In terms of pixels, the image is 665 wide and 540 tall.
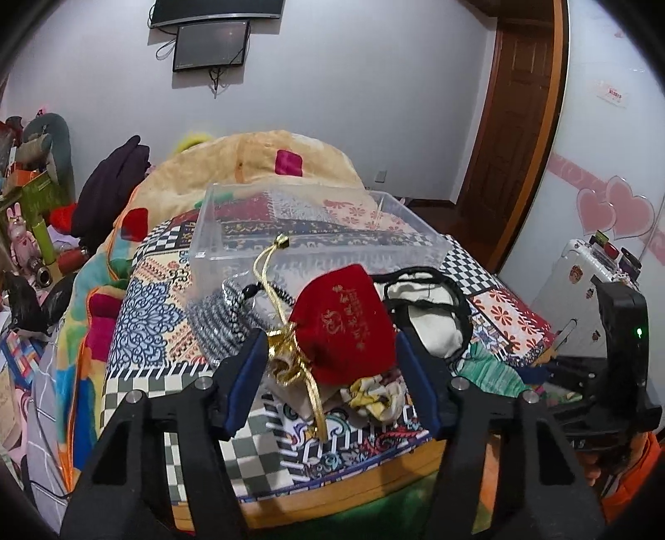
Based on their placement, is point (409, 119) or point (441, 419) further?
point (409, 119)

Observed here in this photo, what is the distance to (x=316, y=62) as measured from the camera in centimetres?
114.0

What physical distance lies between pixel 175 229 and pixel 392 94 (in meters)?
1.696

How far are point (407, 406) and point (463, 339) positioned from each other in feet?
0.256

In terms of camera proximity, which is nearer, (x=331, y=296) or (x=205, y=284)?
(x=331, y=296)

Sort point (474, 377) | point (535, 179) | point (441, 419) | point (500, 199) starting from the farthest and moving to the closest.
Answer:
point (500, 199)
point (535, 179)
point (474, 377)
point (441, 419)

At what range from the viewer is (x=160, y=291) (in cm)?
22.5

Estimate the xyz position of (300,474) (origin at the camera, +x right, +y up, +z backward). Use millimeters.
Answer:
(-20, -129, -120)

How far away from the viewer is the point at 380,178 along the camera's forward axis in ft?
6.024

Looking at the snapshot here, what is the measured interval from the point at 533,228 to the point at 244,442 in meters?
1.426

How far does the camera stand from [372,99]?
1.407 metres

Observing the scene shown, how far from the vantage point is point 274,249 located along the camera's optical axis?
184 millimetres

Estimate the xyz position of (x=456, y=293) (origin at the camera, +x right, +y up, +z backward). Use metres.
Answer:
(0.118, -0.023, -0.222)

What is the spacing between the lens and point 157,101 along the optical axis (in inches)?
36.68

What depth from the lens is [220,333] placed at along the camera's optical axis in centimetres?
16.2

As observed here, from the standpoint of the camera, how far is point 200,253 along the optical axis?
166mm

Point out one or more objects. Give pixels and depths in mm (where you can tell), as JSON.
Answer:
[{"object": "clear plastic box", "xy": [308, 237]}, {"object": "wardrobe", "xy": [607, 166]}, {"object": "red velvet pouch", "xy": [345, 320], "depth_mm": 151}, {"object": "yellow blanket", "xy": [258, 162], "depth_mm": 660}]

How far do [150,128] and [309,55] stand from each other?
3.299ft
